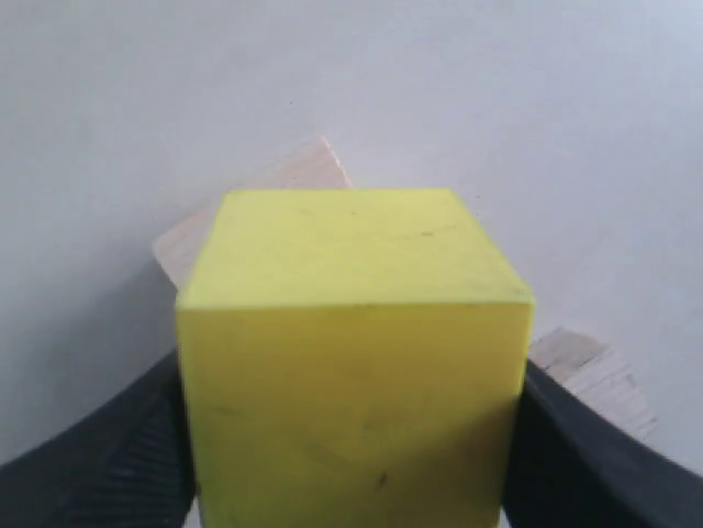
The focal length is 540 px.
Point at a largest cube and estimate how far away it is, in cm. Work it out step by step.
Position in the image: (355, 323)
Edges: (180, 358), (524, 358)
Span in the image = 524 − 180 = 344 px
Real span ≈ 5.4 cm
Depth = focal length × real span / span in the image = 540 × 5.4 / 344 = 8.5 cm
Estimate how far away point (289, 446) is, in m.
0.091
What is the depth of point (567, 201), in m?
0.311
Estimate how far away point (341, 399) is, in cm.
8.8
